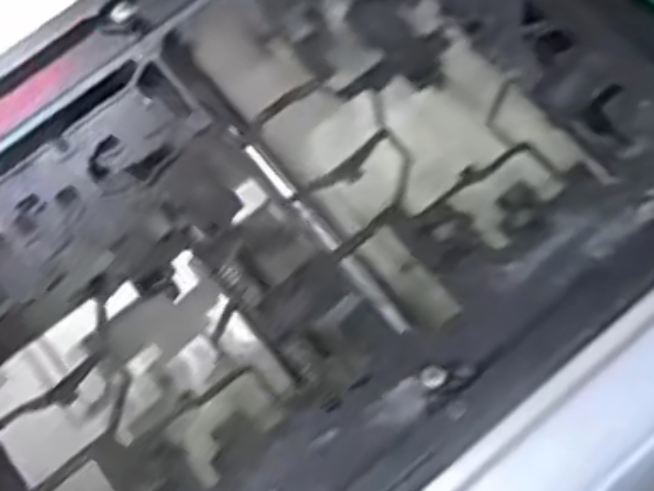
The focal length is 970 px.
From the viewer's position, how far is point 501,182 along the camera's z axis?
15.51 inches

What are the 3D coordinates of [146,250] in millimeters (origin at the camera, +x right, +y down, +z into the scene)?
(-73, 2, 416)

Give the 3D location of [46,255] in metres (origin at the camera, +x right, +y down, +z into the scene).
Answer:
(-0.117, 0.004, 0.428)

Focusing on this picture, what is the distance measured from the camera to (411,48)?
1.398ft

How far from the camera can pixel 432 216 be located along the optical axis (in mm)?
396

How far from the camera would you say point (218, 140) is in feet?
1.420

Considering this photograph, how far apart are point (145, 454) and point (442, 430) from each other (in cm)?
11.6

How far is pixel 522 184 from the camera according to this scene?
1.290 feet

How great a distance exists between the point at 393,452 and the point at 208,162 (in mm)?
153

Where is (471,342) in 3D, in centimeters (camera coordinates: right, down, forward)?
(5.7, 3.7, 36.8)

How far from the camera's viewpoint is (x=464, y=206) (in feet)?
1.297

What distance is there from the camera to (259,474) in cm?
37.2

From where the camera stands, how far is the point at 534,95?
1.331 ft

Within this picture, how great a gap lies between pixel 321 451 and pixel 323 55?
17.5 cm

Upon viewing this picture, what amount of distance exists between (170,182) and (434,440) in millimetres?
161

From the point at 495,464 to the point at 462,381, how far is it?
32 millimetres

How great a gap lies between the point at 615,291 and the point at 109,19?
255 millimetres

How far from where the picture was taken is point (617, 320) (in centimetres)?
36.0
